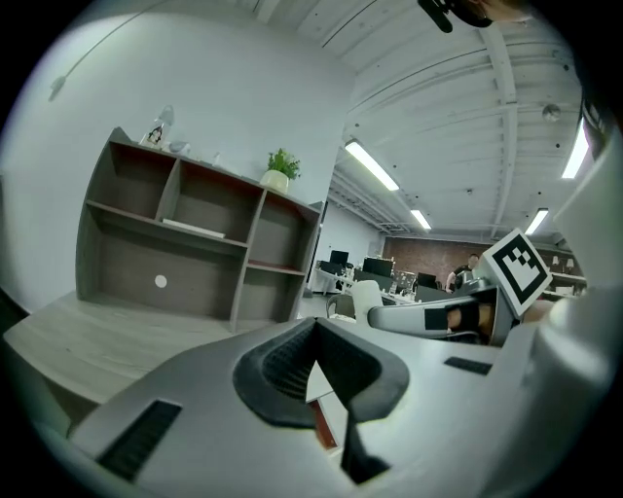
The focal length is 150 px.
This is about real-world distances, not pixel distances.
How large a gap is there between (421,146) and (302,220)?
7.038 feet

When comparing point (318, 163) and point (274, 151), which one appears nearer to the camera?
point (274, 151)

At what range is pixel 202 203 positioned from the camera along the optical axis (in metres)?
0.45

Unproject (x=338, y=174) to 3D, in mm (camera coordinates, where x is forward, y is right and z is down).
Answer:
(2534, 505, -1375)

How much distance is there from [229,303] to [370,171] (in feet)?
9.32

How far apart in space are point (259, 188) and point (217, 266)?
33.4cm

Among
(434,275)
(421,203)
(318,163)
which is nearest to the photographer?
(318,163)

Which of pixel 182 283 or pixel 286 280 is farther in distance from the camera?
pixel 286 280

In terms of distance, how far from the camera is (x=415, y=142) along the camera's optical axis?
1.47 metres

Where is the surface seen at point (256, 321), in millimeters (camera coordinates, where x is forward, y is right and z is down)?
(587, -239, 321)

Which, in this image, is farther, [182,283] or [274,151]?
[274,151]

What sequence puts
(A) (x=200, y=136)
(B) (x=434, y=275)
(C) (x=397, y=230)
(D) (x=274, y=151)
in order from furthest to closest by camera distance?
(C) (x=397, y=230) → (B) (x=434, y=275) → (D) (x=274, y=151) → (A) (x=200, y=136)

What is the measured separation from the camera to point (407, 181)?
2.33 m

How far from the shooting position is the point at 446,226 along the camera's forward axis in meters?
3.42

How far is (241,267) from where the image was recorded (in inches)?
17.99

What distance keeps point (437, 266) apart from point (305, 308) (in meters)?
4.04

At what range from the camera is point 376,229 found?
15.930 feet

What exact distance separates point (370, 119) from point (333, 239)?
294.9cm

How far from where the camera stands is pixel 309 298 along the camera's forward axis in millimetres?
3469

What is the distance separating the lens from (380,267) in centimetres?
237.4

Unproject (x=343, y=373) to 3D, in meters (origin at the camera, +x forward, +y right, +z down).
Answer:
(0.074, 0.020, 0.077)

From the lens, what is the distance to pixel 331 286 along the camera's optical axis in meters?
4.07

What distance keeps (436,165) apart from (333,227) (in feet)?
8.96
